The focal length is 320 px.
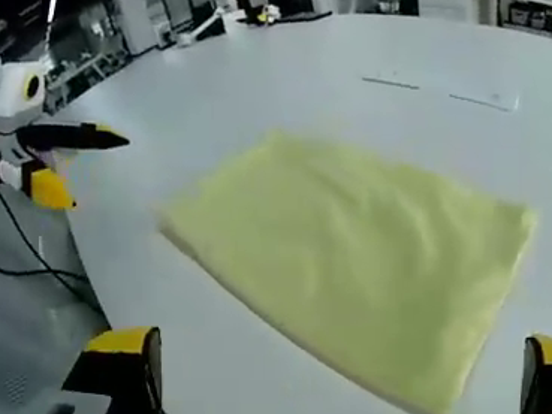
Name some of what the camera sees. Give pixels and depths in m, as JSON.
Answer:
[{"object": "garment", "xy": [358, 257], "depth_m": 0.272}]

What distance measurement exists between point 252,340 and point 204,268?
0.100 m

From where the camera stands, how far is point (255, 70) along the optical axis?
2.479 feet

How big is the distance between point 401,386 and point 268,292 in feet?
0.451

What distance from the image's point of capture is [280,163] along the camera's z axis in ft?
1.323

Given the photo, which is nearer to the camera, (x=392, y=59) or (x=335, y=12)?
(x=392, y=59)

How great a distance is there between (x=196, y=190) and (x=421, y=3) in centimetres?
237.0

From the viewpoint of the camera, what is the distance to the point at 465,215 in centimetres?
26.2

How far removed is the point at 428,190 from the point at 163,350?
0.998 feet

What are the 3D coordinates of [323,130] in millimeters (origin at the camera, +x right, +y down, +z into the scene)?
(68, -110, 445)

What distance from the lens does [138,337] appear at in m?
0.096

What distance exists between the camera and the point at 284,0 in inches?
95.47

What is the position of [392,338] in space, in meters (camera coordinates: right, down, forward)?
(0.083, 0.100, 0.210)

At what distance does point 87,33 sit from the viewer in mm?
4479

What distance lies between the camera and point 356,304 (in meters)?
0.241

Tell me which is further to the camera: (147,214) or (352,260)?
(147,214)

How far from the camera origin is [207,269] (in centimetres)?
31.4

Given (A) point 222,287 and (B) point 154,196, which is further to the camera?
(B) point 154,196
